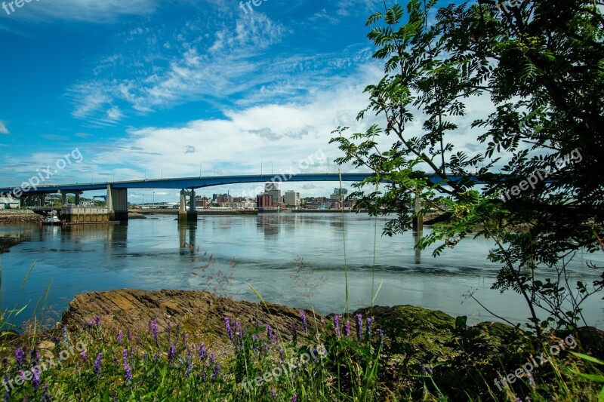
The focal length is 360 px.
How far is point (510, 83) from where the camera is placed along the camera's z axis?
2.94 metres

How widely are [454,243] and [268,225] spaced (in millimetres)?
59592

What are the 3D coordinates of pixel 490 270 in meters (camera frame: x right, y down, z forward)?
(9.29, 3.43, 17.86)

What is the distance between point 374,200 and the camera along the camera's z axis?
3.61 m

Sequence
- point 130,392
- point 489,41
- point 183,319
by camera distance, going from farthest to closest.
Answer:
point 183,319 > point 489,41 > point 130,392

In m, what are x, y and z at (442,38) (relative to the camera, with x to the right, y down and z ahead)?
(1.41, -1.62, 3.62)

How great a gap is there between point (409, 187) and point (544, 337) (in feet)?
5.36

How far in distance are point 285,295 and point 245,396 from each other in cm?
947

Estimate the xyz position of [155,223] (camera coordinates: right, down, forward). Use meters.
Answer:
(-29.79, 4.59, 73.44)

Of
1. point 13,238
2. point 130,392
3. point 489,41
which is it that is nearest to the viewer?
point 130,392

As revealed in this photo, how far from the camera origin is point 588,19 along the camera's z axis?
354 centimetres

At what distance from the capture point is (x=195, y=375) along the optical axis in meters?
2.71

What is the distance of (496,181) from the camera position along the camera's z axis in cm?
362

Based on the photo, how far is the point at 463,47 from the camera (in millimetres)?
3627

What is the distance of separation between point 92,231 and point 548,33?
56582mm

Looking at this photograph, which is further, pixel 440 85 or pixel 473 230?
pixel 440 85

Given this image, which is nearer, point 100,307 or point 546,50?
point 546,50

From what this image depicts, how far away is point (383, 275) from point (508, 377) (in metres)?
13.9

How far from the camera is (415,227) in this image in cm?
4966

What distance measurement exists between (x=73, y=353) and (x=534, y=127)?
14.7ft

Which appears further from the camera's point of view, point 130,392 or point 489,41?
point 489,41

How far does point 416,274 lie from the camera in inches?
654

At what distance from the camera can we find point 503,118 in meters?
3.36
